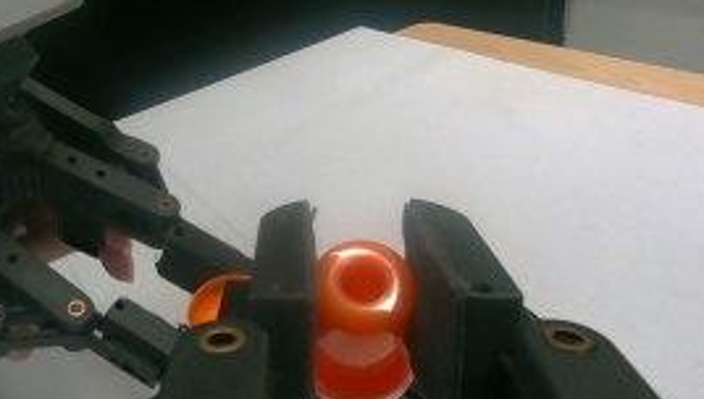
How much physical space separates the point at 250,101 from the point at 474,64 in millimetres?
199

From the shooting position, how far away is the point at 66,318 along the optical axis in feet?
0.482

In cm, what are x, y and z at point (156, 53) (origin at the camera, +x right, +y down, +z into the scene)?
(-23.7, -17.6, 67.9)

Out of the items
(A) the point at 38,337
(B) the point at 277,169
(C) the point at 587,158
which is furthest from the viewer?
(B) the point at 277,169

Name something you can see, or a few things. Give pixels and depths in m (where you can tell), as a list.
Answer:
- small orange bottle [361, 324]: 0.090 m
- cap [214, 295]

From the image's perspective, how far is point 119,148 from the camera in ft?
0.621

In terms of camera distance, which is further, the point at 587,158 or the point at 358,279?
the point at 587,158

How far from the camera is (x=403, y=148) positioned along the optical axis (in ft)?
1.328

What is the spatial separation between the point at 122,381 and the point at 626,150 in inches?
12.61

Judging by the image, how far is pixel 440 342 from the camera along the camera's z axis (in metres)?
0.078

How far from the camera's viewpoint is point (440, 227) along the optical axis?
88 mm

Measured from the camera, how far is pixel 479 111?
43.6 cm

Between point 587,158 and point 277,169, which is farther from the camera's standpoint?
point 277,169

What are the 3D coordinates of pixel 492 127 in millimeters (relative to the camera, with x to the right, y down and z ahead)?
(98, -51, 414)

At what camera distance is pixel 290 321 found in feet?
0.230

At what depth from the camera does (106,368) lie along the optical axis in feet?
0.856

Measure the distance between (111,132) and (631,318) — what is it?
0.739ft

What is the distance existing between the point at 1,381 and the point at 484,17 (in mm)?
1312
